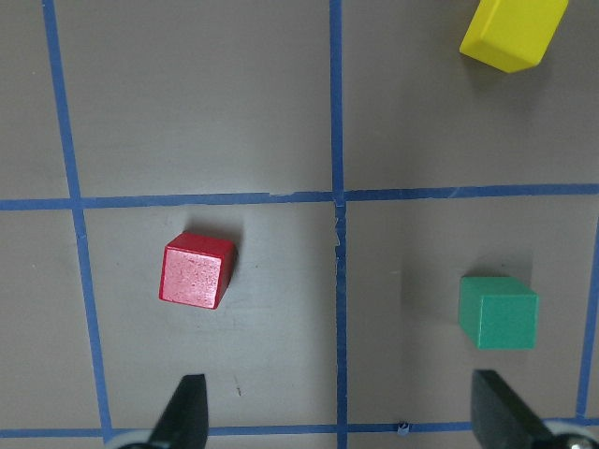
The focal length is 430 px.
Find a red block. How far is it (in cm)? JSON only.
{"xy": [198, 261], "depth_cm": 35.4}
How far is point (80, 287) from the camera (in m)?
0.413
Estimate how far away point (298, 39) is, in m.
0.364
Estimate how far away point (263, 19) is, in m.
0.361
